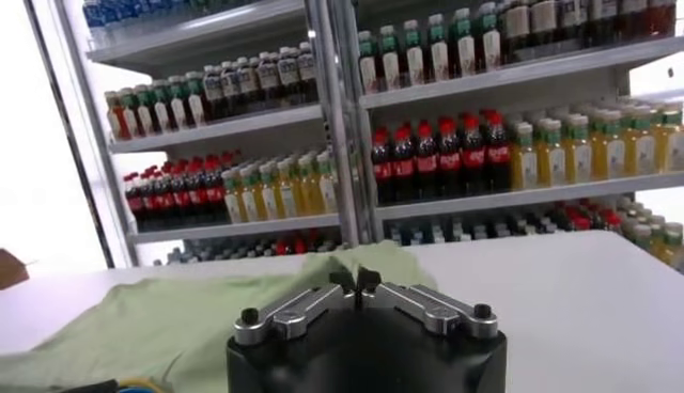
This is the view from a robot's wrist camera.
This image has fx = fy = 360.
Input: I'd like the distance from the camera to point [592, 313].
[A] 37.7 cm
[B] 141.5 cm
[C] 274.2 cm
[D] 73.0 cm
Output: A
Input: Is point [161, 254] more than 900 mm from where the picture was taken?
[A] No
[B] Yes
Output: B
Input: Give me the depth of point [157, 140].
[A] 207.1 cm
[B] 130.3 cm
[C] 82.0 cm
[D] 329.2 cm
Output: B
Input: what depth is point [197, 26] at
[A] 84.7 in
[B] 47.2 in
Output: B
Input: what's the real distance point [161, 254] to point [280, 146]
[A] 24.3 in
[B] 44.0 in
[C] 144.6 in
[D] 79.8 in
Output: B
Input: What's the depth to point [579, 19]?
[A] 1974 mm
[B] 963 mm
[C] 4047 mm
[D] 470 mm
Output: B
